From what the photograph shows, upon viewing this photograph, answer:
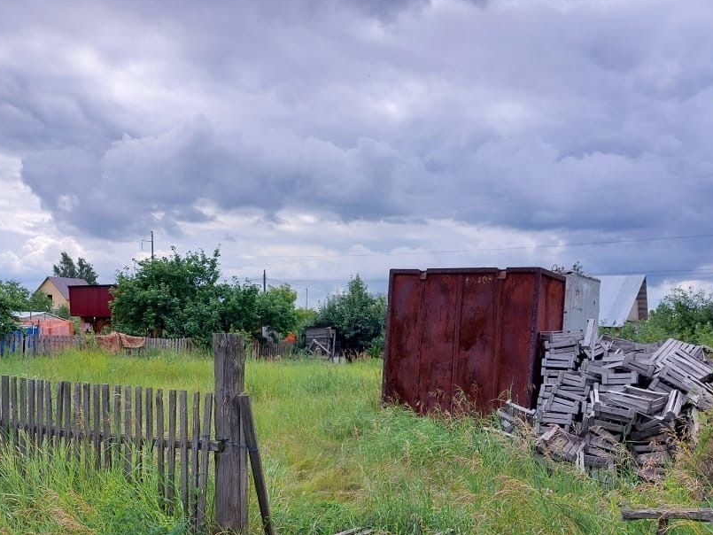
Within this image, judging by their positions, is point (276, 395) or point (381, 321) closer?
point (276, 395)

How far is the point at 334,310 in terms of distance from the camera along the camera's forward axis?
1247 inches

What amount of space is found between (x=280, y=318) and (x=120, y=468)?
73.8ft

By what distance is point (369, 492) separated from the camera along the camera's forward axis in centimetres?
581

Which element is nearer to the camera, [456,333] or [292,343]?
[456,333]

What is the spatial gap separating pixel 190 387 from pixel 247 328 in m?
14.7

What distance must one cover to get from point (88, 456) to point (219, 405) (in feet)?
5.46

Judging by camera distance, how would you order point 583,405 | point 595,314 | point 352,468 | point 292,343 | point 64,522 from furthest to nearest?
1. point 292,343
2. point 595,314
3. point 583,405
4. point 352,468
5. point 64,522

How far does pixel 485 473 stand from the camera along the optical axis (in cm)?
656

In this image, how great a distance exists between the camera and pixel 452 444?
7797mm

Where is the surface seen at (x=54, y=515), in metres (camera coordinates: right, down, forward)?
(-2.14, 1.76, 4.48)

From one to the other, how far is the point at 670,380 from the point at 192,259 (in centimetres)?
2146

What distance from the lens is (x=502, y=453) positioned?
7.26 metres

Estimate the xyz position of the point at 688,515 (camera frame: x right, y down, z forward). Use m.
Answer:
(1.68, 1.26, 3.35)

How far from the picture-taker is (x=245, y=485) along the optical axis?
4658 mm

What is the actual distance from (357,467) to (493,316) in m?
4.02

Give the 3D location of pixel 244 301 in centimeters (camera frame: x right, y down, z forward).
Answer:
(-473, 144, 2688)

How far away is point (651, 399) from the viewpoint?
7.98 meters

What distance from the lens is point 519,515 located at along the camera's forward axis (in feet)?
16.4

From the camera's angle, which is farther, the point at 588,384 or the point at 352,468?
the point at 588,384

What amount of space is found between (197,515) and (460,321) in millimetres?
6494

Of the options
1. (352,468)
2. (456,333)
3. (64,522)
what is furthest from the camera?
(456,333)

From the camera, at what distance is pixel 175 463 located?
204 inches
